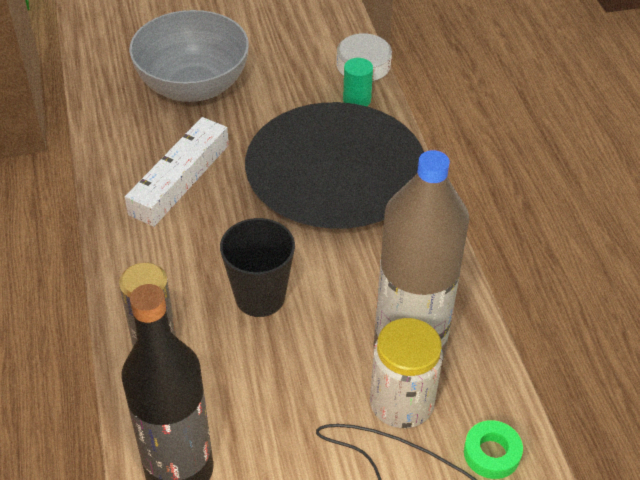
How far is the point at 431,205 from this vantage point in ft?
3.30

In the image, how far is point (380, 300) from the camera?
3.724 ft

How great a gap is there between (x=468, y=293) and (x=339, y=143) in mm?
317

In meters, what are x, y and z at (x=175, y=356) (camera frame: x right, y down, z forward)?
(-0.134, 0.108, 0.936)

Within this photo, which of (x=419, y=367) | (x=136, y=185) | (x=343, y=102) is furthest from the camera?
(x=343, y=102)

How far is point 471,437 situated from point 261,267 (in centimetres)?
34.3

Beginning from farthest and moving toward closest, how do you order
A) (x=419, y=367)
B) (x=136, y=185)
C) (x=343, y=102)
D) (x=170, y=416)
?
(x=343, y=102) → (x=136, y=185) → (x=419, y=367) → (x=170, y=416)

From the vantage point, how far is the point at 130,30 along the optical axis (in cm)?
163.6

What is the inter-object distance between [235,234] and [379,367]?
0.26 meters

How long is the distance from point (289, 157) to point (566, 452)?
93.6 cm

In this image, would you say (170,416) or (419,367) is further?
(419,367)

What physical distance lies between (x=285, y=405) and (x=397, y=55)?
182.0 cm

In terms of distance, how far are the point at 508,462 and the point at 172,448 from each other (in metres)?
0.37

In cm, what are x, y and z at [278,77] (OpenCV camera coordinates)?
(-6.4, -25.2, 156.1)

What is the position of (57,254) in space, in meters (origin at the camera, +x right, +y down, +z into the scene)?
(-0.604, 0.033, 2.317)

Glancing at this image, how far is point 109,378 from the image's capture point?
1187 mm

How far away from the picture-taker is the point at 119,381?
3.887 feet

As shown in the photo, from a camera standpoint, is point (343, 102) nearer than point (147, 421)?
No

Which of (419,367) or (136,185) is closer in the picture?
(419,367)

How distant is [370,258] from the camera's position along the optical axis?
1.32 m

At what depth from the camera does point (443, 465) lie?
1.12 metres

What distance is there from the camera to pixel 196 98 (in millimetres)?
1475

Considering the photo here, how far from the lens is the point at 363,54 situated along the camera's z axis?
1545mm
